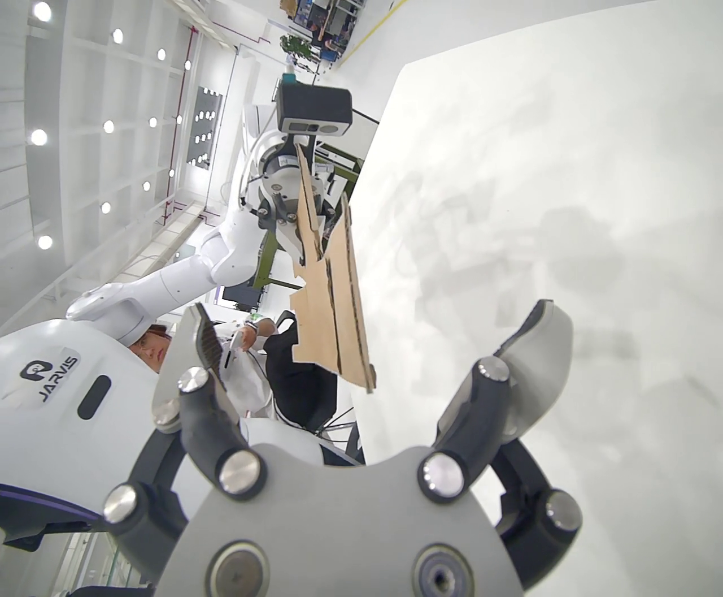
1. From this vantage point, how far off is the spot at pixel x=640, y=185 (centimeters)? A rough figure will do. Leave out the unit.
17
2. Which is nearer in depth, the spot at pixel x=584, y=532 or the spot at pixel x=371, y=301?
spot at pixel x=584, y=532
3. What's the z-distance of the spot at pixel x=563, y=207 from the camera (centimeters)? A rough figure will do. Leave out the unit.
22
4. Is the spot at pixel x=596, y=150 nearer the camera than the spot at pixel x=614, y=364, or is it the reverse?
spot at pixel x=614, y=364
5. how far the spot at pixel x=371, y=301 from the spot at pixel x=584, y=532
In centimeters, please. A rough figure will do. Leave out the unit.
41
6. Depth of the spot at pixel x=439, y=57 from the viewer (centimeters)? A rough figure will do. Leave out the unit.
46
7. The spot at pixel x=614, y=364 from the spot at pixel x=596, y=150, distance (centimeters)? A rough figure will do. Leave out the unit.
16
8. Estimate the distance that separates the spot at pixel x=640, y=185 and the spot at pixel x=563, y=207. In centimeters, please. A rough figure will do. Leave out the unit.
5
